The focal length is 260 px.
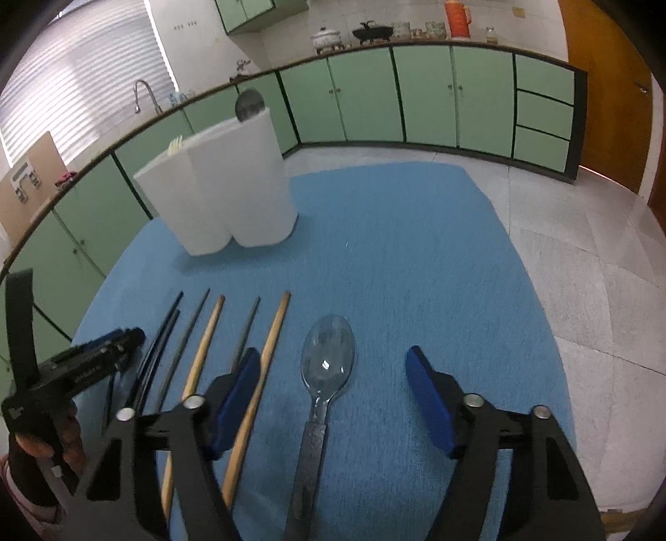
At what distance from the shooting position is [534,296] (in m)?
0.140

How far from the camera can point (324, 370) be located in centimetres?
14.3

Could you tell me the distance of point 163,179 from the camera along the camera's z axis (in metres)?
0.180

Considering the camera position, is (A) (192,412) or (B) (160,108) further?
(B) (160,108)

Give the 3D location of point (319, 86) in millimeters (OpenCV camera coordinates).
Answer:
(-98, -1409, 1428)

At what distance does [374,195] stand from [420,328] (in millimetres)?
166

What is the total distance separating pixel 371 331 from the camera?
0.157 metres

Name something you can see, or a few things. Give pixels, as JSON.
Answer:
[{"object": "clear spoon", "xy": [327, 366]}]

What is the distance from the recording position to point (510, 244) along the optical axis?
17.6cm

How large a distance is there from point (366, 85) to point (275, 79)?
2.441 feet

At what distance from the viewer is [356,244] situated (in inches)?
8.45

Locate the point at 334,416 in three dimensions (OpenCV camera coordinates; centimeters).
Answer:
(0.1, 7.2, 12.5)

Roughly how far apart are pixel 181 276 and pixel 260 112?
0.618 ft

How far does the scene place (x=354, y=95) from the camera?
1373 mm

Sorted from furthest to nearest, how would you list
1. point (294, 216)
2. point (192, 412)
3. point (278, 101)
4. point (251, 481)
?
point (278, 101)
point (294, 216)
point (251, 481)
point (192, 412)

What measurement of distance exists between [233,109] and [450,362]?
1825 mm

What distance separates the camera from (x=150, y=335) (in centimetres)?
19.9

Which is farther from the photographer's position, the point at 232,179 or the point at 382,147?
the point at 382,147
